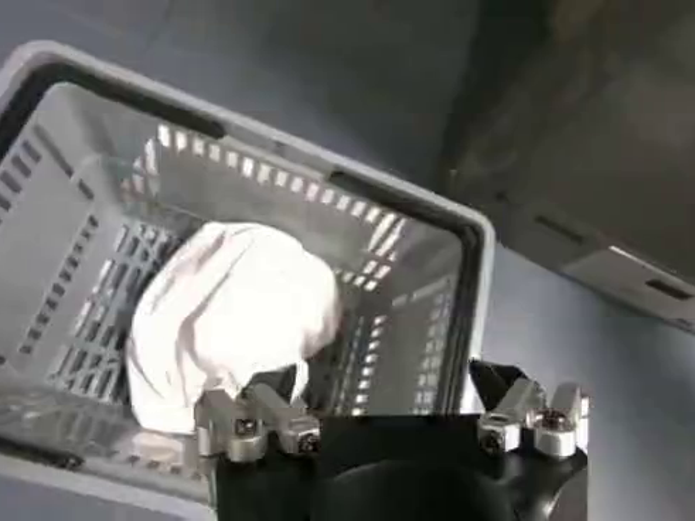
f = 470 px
Question: Along the viewing direction, how far away is the cloth located at (232, 312), in centimeters?
Answer: 53.7 cm

Question: camera to the spot at pixel (457, 353) distance pls
Report lengths in centimeters.
Answer: 43.7 cm

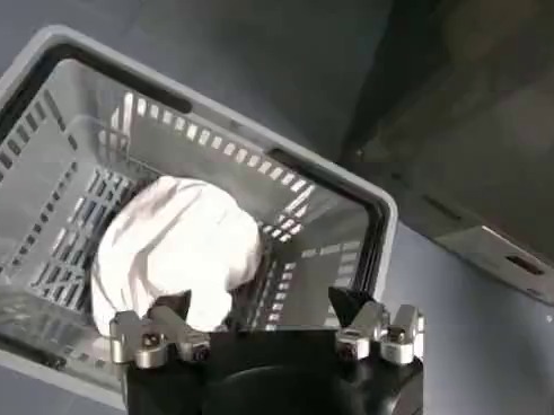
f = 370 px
Question: Along the viewing direction, how far away is the white bundled cloth located at (179, 254), in centimeters?
Answer: 52.2 cm

Question: camera to the spot at pixel (157, 206) distance pls
Report lengths in centimeters.
Answer: 54.2 cm

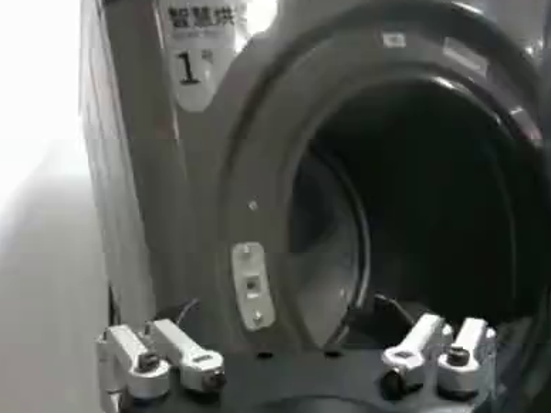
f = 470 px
Question: Along the viewing direction, how far away is the white label located at (196, 40), in centimeters?
Answer: 47.5 cm

Question: camera to the grey-brown dryer located at (142, 176) distance pls
Report lengths in centimeters.
Answer: 48.3 cm

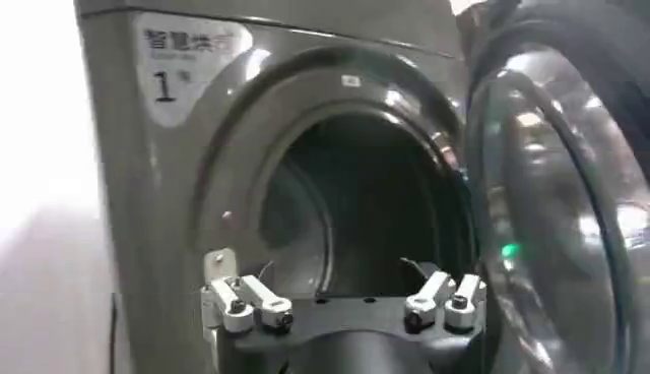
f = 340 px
Question: Along the viewing direction, how far away is the spot at pixel (165, 252), in centimeters?
Answer: 34.6 cm

Question: camera to the spot at pixel (171, 318) distance pls
Report lengths in centimeters.
Answer: 34.5 cm

